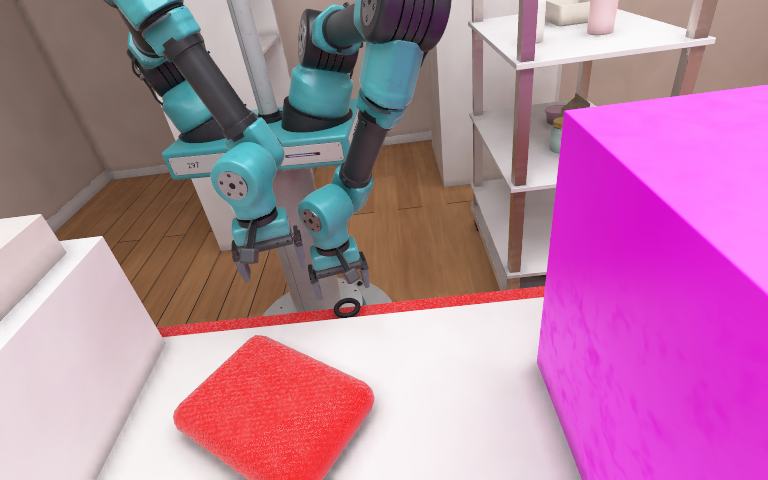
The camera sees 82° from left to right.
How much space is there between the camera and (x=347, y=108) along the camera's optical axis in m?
1.122

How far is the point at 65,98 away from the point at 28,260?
9.192 feet

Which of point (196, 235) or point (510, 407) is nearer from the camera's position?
point (510, 407)

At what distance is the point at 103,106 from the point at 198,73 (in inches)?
109.51

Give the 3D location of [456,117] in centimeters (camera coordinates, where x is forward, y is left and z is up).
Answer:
(225.6, -37.2, 62.9)

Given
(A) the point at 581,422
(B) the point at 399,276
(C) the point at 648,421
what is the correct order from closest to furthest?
1. (C) the point at 648,421
2. (A) the point at 581,422
3. (B) the point at 399,276

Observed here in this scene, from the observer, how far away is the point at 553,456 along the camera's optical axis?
2.154ft

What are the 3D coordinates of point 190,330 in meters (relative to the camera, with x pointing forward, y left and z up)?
(1.004, 0.442, -0.207)

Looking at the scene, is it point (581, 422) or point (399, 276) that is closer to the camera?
point (581, 422)

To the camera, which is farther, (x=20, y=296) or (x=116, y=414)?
(x=116, y=414)

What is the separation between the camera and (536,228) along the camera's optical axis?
5.490ft

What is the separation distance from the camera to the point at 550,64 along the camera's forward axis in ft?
3.580

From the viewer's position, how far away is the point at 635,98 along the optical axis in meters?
2.944

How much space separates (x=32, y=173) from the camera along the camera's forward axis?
252.4cm

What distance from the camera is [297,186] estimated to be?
123.8 cm

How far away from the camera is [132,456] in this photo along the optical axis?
743 mm

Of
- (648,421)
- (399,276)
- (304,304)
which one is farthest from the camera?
(399,276)

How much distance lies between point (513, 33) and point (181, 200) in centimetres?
221.3

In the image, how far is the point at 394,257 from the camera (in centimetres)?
200.1

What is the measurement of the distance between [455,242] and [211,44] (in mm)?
1297

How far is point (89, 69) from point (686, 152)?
333.3cm

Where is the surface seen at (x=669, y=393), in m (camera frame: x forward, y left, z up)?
(0.376, -0.244, -0.131)

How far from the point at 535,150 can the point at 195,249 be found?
1717mm
